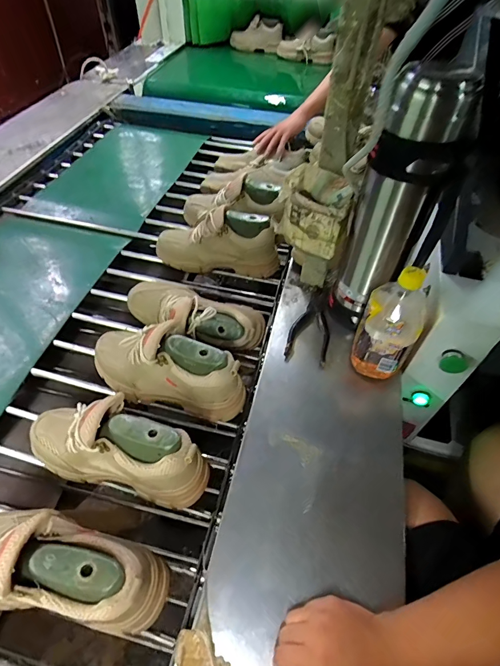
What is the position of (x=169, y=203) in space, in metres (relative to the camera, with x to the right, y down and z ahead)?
(-0.239, -0.382, 1.071)

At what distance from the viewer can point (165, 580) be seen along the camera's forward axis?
1.467ft

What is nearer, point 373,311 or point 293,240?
point 373,311

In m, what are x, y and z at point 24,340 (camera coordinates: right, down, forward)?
(-0.446, 0.014, 0.715)

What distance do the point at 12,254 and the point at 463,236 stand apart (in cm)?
99.7

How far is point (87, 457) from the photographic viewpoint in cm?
49.1

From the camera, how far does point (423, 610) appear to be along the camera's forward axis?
1.253ft

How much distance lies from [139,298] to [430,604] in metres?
0.640

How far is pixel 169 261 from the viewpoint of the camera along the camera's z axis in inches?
33.35

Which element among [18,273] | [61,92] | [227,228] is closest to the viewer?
[227,228]

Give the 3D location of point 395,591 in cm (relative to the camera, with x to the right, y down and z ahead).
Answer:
(17.9, 31.8, 44.4)

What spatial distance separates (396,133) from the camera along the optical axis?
1.515ft

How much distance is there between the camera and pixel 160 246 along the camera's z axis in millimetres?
841

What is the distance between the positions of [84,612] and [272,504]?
24.2 centimetres

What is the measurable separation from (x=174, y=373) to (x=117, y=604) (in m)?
0.288

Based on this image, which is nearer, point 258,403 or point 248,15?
point 258,403

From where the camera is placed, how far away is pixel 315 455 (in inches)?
21.47

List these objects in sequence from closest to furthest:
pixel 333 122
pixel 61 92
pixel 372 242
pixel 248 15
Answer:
1. pixel 333 122
2. pixel 372 242
3. pixel 61 92
4. pixel 248 15

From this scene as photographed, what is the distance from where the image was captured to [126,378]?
0.609 metres

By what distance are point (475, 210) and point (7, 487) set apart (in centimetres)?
117.7

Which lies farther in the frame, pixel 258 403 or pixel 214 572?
pixel 258 403

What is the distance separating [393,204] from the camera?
52.1 cm
